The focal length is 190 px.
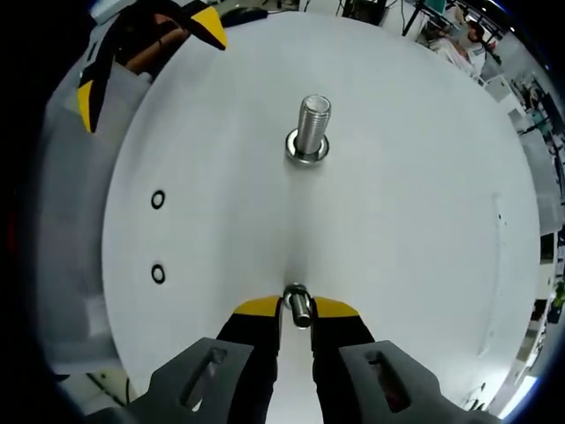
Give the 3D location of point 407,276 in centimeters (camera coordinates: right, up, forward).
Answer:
(11.0, -5.6, 14.3)

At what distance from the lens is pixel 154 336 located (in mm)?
127

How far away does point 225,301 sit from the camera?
137mm

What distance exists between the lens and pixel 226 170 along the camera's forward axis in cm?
15.6

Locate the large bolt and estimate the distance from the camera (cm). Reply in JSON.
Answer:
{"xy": [309, 131], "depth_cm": 11.4}

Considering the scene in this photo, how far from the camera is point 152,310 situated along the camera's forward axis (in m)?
0.132

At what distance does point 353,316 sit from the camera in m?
0.076

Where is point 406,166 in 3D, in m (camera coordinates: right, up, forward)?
(0.122, 0.051, 0.162)

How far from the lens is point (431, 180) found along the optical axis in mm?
161

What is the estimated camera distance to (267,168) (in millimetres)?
157

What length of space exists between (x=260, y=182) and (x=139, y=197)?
0.134 metres

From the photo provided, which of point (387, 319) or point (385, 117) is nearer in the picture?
point (387, 319)

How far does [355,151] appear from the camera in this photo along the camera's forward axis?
16.2 cm

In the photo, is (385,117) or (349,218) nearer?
(349,218)

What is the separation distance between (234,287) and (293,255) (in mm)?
55

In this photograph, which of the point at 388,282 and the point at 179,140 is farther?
the point at 179,140

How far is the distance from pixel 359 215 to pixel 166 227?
0.570ft

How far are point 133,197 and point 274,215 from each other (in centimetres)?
15.7

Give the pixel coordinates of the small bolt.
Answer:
[298,306]
